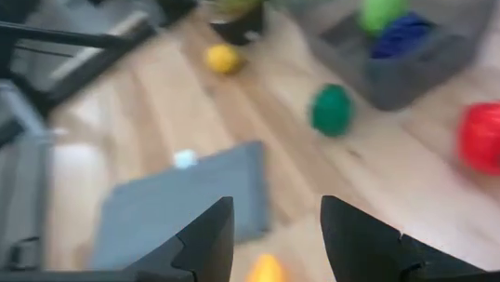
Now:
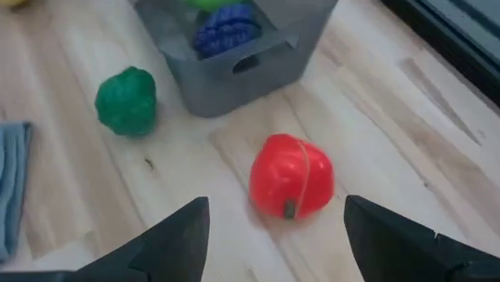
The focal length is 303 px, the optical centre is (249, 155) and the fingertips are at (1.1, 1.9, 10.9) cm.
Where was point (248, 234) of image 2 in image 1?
[461, 197]
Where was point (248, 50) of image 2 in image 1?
[425, 45]
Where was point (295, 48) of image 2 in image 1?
[465, 37]
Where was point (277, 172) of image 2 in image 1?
[488, 130]
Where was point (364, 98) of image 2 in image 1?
out of view
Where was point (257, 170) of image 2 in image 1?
[463, 134]
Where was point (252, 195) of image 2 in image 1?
[463, 157]
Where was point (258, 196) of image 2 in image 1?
[471, 155]
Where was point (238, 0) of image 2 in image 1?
[402, 14]
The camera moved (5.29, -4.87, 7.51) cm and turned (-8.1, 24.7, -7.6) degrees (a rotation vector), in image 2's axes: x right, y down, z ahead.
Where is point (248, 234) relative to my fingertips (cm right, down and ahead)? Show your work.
Match in image 1: (461, 197)
Lens distortion: small
Without the rotation = (461, 197) rotated by (8.1, -24.7, 7.6) degrees = (300, 165)
Shift in y = 165 - 234 = -69 px
Pixels from centre = 165 - 155 = 10 px
Depth = (focal length * move down - pixels from centre * move ahead) / shift = (303 * (-4.87) - 10 * 7.51) / (-69) = (-1475.61 - 75.1) / (-69) = -1550.71 / (-69) = 22.5 cm
Right of the camera = (x - centre x) * depth / focal length = (248 - 249) * 22.5 / 303 = -0.1 cm
Down from the camera = (y - centre y) * depth / focal length = (234 - 155) * 22.5 / 303 = 5.9 cm
Offset = (right, down, depth) - fingertips = (-0.1, 5.9, 22.5) - (1.1, 1.9, 10.9) = (-1.2, 4.0, 11.6) cm
Between the fingers? no
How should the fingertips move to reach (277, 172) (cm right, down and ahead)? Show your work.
Match in image 1: (488, 130)
Lens distortion: small
Without the rotation = (488, 130) rotated by (8.1, -24.7, 7.6) degrees = (327, 113)
Shift in y = 113 - 172 = -59 px
Pixels from centre = 113 - 155 = -42 px
Depth = (focal length * move down - pixels from centre * move ahead) / shift = (303 * (-4.87) - (-42) * 7.51) / (-59) = (-1475.61 - (-315.42)) / (-59) = -1160.19 / (-59) = 19.7 cm
Right of the camera = (x - centre x) * depth / focal length = (277 - 249) * 19.7 / 303 = 1.8 cm
Down from the camera = (y - centre y) * depth / focal length = (172 - 155) * 19.7 / 303 = 1.1 cm
Offset = (right, down, depth) - fingertips = (1.8, 1.1, 19.7) - (1.1, 1.9, 10.9) = (0.7, -0.8, 8.8) cm
Between the fingers? no
